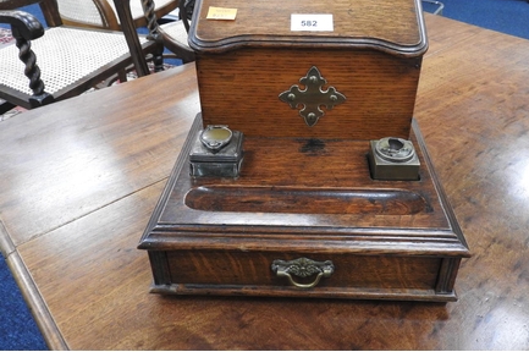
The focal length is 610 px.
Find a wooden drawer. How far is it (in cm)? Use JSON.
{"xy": [309, 275], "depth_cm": 64.7}
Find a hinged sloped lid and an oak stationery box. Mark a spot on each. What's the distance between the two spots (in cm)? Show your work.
Hinged sloped lid: pixel (309, 1), depth ≈ 70.8 cm
Oak stationery box: pixel (307, 152), depth ≈ 71.7 cm
Gap in the image plane ≈ 17.4 cm
Depth gap = 71.7 - 70.8 = 0.9 cm
Distance = √(gap in the image plane² + depth gap²) = √(17.4² + 0.9²) = 17.4 cm
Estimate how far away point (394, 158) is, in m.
0.682
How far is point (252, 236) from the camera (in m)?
0.634
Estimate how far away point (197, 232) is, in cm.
63.4
